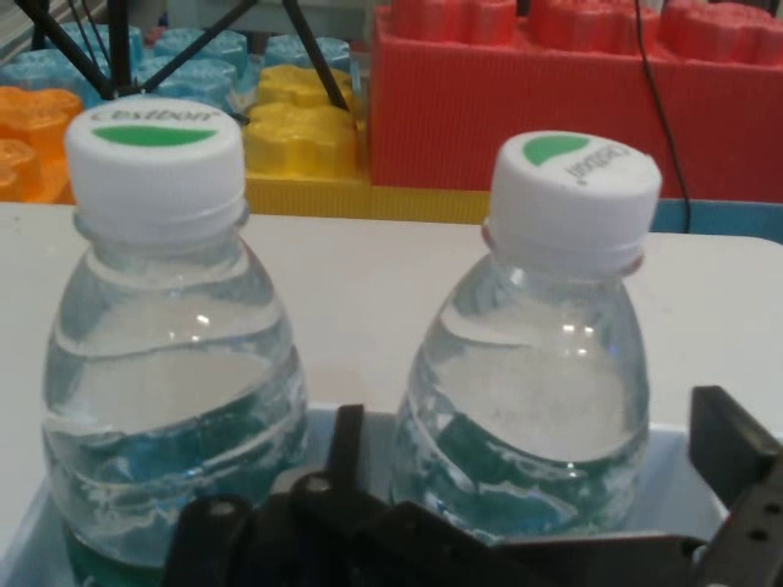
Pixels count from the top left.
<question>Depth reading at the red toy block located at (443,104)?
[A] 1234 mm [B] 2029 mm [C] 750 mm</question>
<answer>C</answer>
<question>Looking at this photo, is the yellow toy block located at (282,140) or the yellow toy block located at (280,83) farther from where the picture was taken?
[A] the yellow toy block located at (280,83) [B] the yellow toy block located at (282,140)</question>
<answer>A</answer>
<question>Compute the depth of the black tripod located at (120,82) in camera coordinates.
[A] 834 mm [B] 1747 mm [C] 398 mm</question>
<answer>A</answer>
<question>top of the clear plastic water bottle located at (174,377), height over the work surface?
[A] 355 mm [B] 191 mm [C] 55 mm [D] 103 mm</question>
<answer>B</answer>
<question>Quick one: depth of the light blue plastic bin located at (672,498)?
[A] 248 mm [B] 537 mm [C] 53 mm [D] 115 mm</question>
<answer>A</answer>
